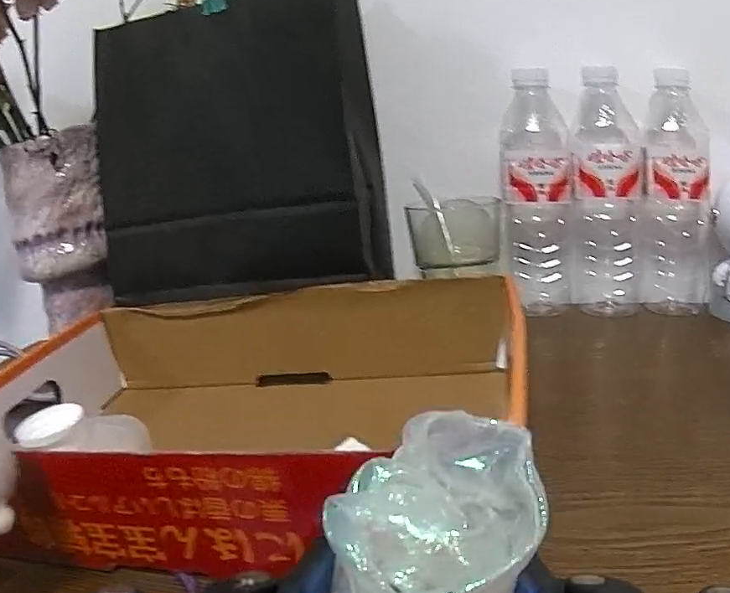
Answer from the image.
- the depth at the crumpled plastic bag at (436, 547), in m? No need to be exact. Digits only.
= 0.11
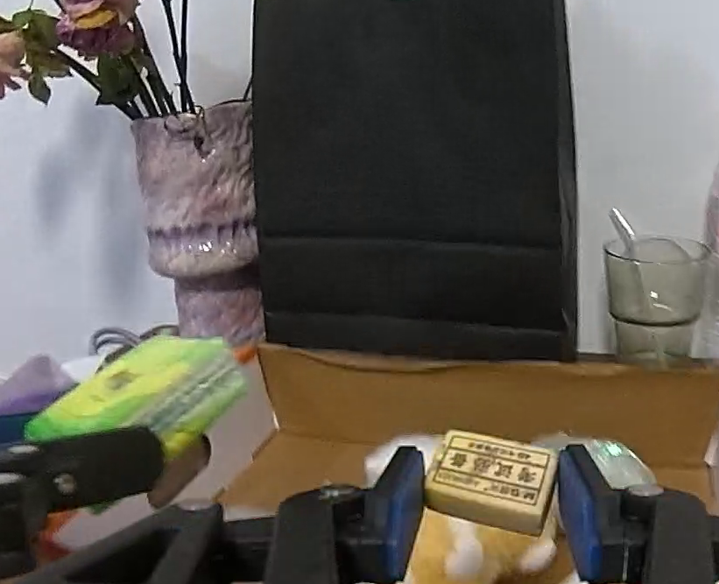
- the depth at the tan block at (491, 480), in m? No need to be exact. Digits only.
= 0.12
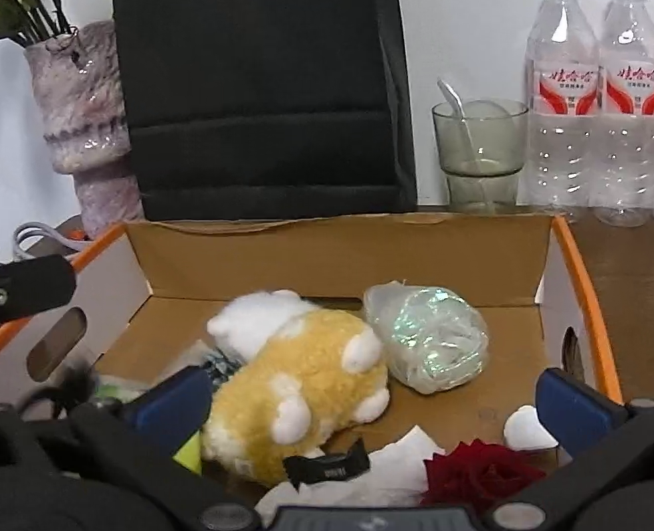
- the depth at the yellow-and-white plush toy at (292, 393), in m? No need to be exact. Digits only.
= 0.21
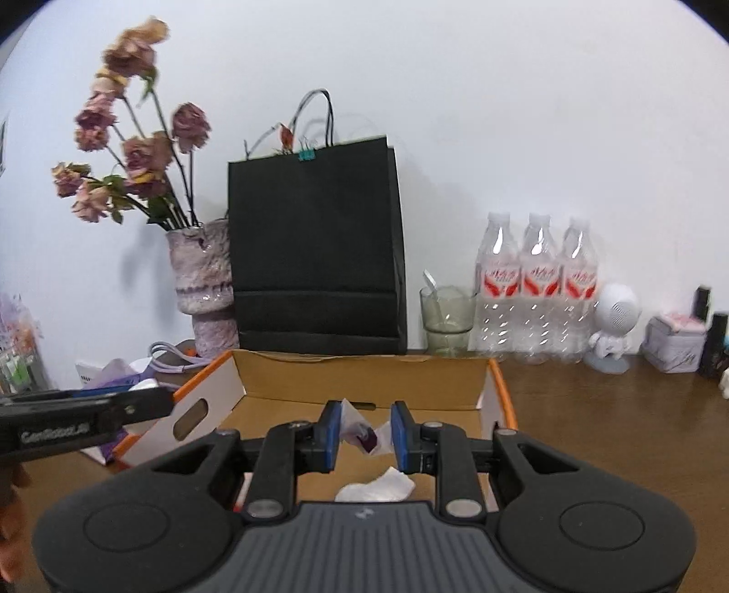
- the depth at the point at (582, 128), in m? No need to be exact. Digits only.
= 0.38
